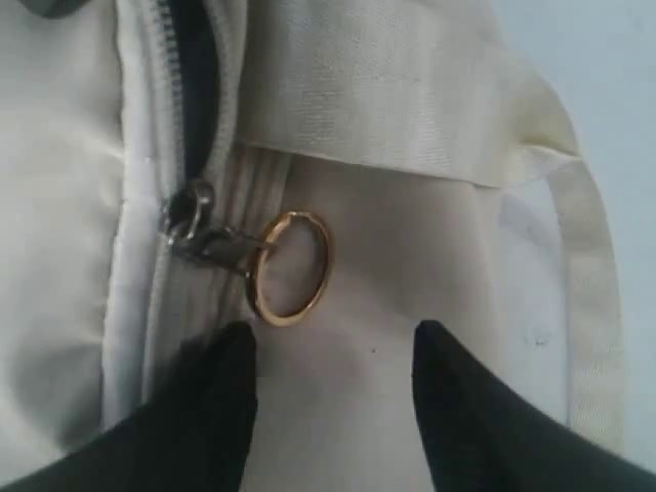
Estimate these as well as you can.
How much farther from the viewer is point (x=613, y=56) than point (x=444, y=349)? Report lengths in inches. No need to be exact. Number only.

4

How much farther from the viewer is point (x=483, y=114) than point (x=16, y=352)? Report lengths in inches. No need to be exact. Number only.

2

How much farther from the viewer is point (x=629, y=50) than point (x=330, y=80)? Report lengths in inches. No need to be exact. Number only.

4

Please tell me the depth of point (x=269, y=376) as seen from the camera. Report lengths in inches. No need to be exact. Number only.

5

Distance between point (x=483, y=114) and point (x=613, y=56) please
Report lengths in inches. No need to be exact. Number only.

4

